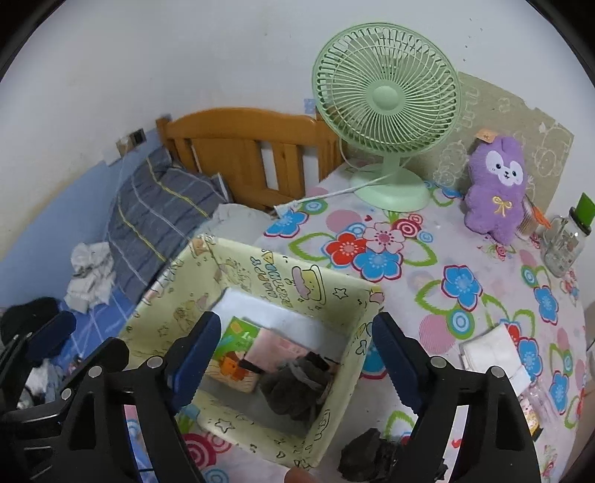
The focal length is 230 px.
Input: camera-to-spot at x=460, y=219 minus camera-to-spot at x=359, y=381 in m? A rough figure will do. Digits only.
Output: 0.16
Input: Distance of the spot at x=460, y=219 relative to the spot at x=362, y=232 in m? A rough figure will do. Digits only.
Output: 0.22
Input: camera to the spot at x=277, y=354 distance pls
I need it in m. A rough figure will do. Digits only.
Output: 0.21
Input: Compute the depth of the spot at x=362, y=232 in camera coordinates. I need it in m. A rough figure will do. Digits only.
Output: 0.36
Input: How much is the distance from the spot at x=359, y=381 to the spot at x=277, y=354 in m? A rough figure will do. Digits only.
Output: 0.09
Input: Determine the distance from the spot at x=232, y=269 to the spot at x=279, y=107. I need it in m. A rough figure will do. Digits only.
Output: 0.53
